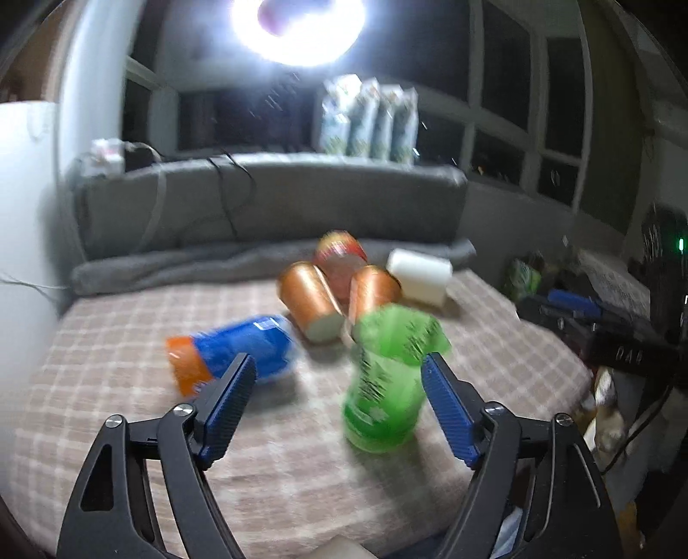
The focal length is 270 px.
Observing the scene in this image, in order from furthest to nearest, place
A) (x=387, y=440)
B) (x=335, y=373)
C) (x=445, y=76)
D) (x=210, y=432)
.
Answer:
(x=445, y=76) > (x=335, y=373) > (x=387, y=440) > (x=210, y=432)

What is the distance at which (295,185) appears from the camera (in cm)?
43.0

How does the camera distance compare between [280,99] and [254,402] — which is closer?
[254,402]

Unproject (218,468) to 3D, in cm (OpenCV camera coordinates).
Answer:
(-10.1, 15.2, 16.4)

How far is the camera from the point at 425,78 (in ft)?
3.403

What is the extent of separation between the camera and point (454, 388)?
0.290ft

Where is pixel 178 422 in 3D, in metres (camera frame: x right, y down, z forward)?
(-0.051, 0.043, 0.064)

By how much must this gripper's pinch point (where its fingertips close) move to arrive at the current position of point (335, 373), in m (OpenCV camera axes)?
(-0.004, 0.061, 0.151)

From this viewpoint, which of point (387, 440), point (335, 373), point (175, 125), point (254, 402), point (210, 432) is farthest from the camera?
point (175, 125)

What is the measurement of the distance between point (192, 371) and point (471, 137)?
168.7cm

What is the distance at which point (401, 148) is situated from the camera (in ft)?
2.053

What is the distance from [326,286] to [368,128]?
0.465 m

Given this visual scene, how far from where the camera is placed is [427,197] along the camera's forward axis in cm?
51.6

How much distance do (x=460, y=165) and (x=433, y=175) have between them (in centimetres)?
112.9

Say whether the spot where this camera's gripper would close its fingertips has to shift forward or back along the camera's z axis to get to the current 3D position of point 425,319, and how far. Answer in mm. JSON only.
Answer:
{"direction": "forward", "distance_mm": 41}

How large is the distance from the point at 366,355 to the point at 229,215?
374 millimetres

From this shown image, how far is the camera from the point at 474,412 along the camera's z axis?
0.244 feet

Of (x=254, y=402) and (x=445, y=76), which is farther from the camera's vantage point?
(x=445, y=76)

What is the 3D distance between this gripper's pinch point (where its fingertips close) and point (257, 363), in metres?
0.128

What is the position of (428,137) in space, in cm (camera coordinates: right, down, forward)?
(49.1, -81.8, 123.5)

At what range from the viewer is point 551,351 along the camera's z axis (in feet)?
1.032

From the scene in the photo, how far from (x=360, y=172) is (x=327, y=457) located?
1.453 feet

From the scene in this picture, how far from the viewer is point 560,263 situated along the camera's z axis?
83.5cm

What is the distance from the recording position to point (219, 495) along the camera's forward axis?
143 millimetres

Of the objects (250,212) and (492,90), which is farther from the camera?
(492,90)

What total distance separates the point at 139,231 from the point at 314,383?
40.4 centimetres

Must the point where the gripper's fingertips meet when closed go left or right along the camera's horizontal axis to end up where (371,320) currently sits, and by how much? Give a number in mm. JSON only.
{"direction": "right", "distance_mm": 21}
